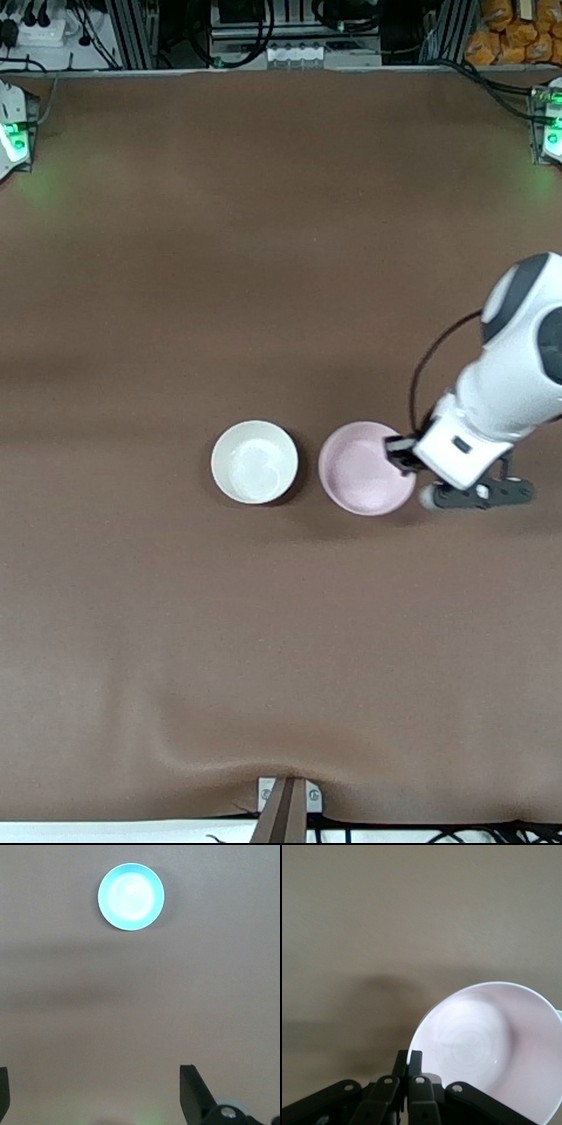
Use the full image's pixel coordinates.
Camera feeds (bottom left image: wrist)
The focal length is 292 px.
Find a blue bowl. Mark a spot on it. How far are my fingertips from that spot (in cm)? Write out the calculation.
Where the fingertips would meet: at (94, 1070), depth ≈ 16.4 cm
Blue bowl: at (130, 897), depth ≈ 56.1 cm
Forward = object depth - fingertip depth = 56.1 - 16.4 = 39.7 cm
Right of the fingertips ≈ 4.4 cm
Down from the fingertips ≈ -18.9 cm
Distance = sqrt(forward^2 + right^2 + down^2) = sqrt(39.7^2 + 4.4^2 + (-18.9)^2) = 44.2 cm
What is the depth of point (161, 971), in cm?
59.8
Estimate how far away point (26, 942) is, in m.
0.60
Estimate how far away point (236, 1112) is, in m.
0.10
